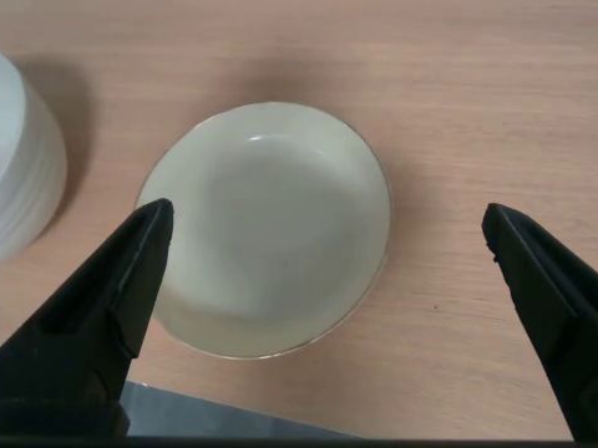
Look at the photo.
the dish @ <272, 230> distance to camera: 25.3 centimeters
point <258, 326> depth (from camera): 22.4 centimeters
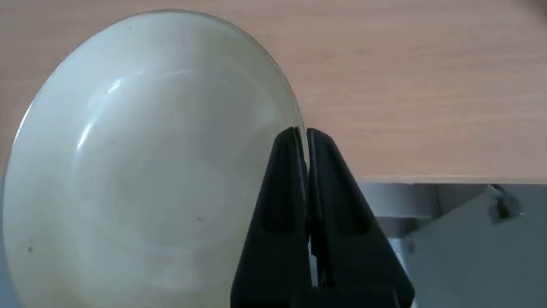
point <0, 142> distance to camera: 34.1 centimeters
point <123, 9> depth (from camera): 36.3 centimeters
